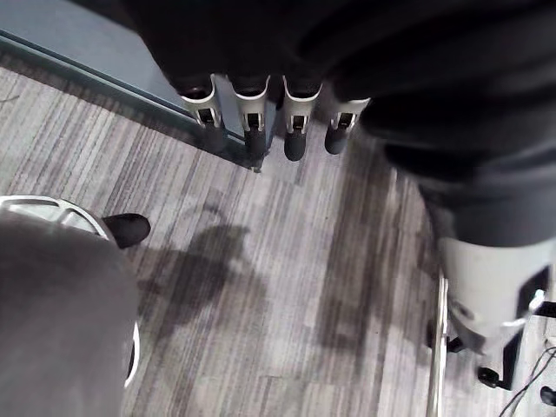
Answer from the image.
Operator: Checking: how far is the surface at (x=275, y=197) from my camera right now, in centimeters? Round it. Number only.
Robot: 61
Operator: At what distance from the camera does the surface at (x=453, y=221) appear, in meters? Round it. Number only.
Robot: 0.08
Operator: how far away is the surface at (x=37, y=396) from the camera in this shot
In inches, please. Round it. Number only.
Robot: 4
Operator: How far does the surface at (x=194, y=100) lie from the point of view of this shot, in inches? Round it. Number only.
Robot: 5
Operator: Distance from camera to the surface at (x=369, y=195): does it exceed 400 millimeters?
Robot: Yes
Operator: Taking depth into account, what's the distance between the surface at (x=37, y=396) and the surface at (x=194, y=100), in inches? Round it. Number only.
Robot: 5
